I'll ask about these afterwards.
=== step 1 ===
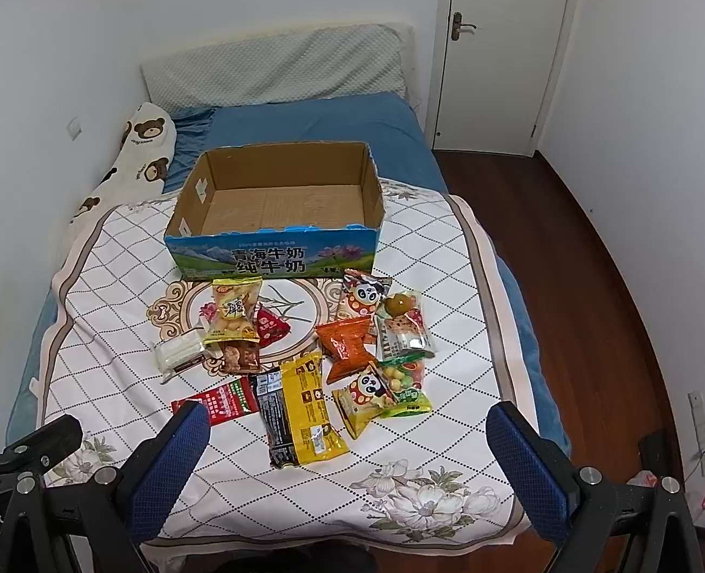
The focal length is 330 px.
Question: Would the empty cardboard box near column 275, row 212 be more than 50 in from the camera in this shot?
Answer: no

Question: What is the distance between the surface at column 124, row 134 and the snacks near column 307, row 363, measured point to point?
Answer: roughly 62.5 in

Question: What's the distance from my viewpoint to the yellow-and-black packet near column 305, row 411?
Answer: roughly 17.0 in

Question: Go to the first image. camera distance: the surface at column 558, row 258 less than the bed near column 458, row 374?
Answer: no

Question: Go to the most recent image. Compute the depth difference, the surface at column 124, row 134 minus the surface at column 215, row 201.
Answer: roughly 24.3 in

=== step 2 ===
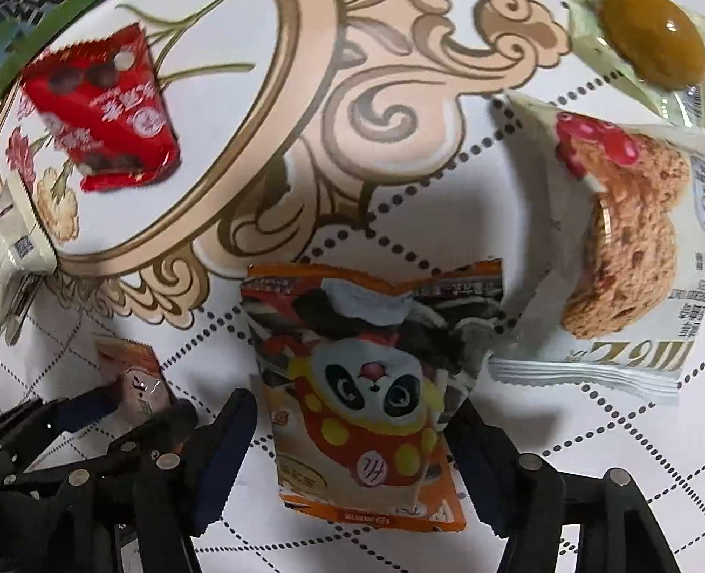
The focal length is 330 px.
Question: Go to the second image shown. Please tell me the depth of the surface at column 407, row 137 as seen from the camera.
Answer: roughly 2.6 in

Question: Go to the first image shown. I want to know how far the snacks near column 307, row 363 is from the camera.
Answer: roughly 19.0 in

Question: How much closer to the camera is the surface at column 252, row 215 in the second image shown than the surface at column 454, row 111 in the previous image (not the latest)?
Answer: 69.7 in

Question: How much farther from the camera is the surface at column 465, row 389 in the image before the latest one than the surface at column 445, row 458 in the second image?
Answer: 14.2 in

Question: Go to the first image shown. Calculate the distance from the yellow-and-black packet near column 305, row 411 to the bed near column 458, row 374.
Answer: roughly 8.9 in

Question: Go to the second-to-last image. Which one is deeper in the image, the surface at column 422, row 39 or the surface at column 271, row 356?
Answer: the surface at column 422, row 39

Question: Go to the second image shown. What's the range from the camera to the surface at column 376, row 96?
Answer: roughly 2.6 in

